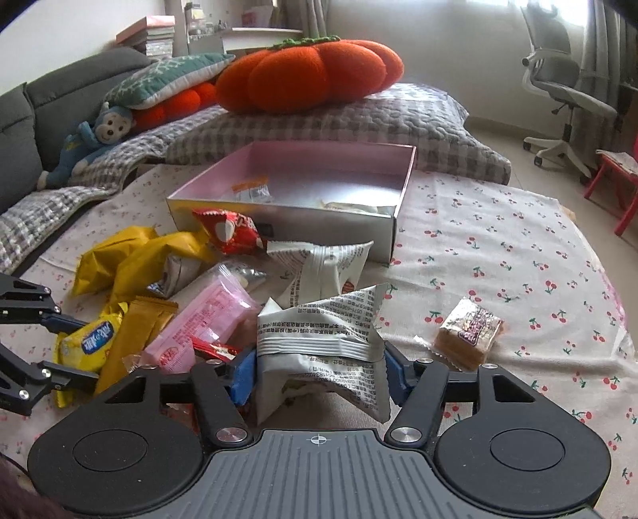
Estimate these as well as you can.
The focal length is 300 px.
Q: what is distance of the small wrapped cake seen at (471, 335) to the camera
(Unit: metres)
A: 0.16 metres
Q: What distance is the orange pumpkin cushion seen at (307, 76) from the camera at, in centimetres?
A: 39 centimetres
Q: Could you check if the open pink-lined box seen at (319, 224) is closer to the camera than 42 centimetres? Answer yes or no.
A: Yes
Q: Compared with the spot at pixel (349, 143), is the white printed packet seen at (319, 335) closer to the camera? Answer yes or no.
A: Yes
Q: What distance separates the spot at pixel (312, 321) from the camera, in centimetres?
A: 13 centimetres
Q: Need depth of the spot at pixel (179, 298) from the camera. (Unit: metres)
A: 0.21 metres
